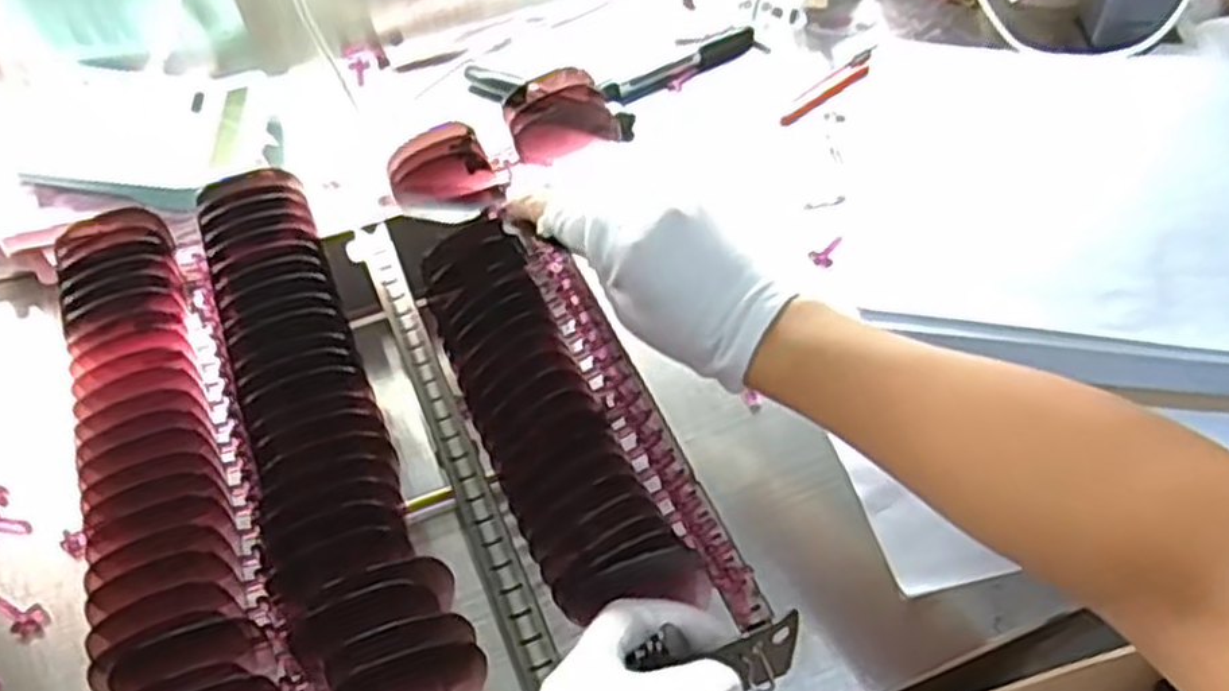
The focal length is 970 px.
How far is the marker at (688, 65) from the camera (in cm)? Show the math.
Edge pixels: (606, 99), (755, 35)
True size across the line of sight ≈ 12.0 cm
Size in pixels = √((755 − 606)² + (99 − 35)²) = 162 px
Depth = focal length × true size / size in pixels = 970 × 12.0 / 162 = 71.9 cm
